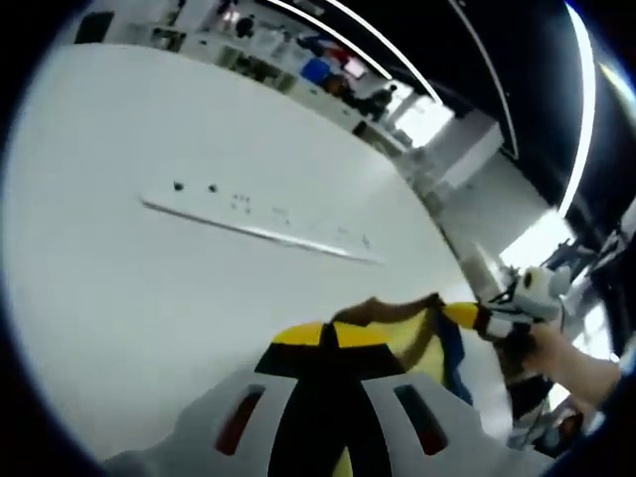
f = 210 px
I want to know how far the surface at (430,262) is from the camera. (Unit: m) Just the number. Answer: 0.409
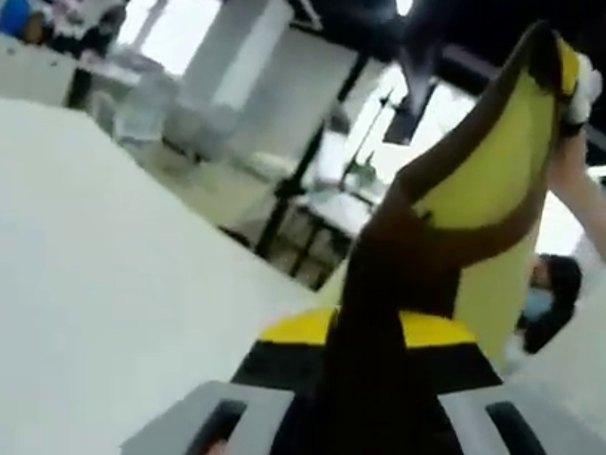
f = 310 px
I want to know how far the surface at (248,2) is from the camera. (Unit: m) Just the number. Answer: 3.455
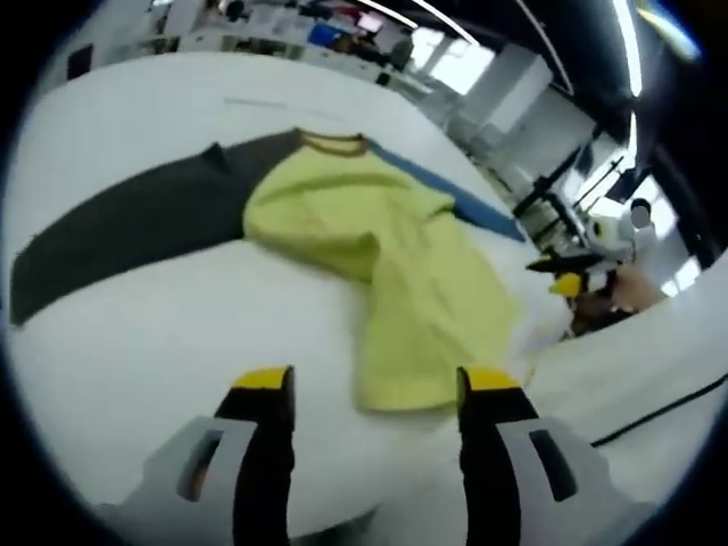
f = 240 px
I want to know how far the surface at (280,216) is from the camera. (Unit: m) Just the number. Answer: 0.205
